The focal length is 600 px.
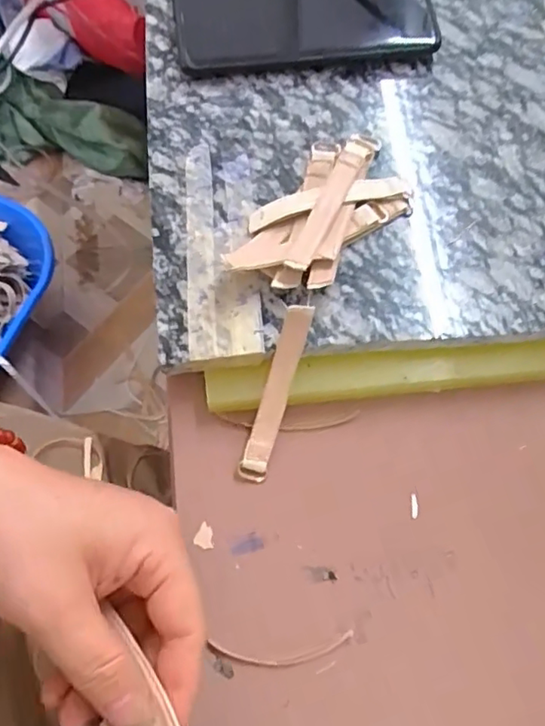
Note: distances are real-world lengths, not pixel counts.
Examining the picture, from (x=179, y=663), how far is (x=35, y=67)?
1181 millimetres

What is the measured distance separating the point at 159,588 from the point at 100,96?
1.123 meters

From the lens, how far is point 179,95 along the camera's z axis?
14.36 inches

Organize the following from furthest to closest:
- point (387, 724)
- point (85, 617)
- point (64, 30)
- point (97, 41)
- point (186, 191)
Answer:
point (64, 30) > point (97, 41) > point (186, 191) > point (387, 724) > point (85, 617)

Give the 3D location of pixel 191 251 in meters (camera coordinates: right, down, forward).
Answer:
(-0.044, -0.061, 0.331)

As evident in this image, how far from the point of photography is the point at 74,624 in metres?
0.214

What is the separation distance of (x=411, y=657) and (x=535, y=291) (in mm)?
203

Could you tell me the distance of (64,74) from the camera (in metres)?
1.138

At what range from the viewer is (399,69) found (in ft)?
1.216

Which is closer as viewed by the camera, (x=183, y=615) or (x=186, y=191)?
(x=183, y=615)

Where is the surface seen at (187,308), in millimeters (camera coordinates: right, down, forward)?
(-45, -29, 318)

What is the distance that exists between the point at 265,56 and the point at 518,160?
165 mm

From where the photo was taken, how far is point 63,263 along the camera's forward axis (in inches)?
44.94

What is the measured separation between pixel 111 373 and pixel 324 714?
0.870m

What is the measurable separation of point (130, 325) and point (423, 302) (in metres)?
0.839

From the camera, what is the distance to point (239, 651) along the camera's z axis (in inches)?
11.54

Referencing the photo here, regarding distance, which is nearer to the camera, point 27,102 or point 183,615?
point 183,615

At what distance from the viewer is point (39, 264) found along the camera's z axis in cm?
102.8

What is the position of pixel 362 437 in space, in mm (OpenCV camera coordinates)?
(50, 41, 328)

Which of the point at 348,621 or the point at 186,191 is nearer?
the point at 348,621

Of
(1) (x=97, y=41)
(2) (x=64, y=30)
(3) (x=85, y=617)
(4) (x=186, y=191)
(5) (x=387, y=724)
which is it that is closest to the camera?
(3) (x=85, y=617)

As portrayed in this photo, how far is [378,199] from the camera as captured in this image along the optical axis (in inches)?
13.22

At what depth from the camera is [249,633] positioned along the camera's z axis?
0.972 feet
